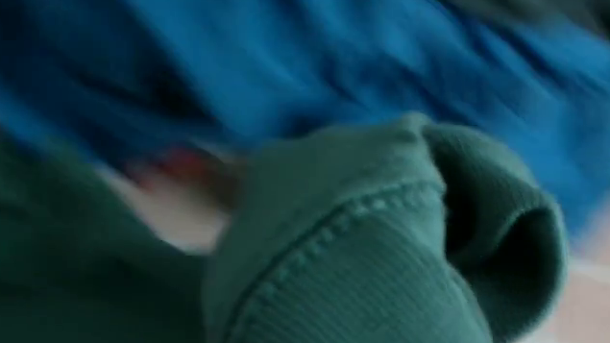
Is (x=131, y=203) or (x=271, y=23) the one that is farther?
(x=131, y=203)

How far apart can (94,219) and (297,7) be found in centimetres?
11.6

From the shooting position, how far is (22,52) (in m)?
0.318

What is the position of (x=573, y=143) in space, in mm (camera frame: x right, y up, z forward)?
(97, 10, 322)

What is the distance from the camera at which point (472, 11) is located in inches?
11.06

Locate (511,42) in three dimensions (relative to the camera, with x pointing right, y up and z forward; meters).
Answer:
(0.068, 0.043, 0.294)

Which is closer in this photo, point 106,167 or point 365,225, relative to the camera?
point 365,225

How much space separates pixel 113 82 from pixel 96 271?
7.5cm

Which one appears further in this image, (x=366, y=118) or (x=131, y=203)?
(x=131, y=203)

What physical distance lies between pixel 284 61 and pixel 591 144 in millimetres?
121

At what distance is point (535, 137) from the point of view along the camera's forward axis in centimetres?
31.7

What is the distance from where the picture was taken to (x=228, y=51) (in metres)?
0.270

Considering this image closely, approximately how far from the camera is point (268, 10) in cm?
27.4

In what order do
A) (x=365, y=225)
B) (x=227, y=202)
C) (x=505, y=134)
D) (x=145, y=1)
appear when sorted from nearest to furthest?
(x=365, y=225) < (x=145, y=1) < (x=505, y=134) < (x=227, y=202)

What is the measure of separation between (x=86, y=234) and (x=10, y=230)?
0.092ft

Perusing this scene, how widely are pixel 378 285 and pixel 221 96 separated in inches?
7.63

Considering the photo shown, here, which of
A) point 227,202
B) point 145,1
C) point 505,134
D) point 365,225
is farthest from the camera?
point 227,202

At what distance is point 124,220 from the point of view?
33.0 cm

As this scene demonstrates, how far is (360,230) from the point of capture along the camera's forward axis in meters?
0.095

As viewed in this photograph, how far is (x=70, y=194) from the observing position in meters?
0.325

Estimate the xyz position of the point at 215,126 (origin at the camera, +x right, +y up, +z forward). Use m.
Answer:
(-0.030, 0.015, 0.296)

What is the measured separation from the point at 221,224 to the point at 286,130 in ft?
0.240

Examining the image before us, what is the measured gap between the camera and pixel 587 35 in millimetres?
308
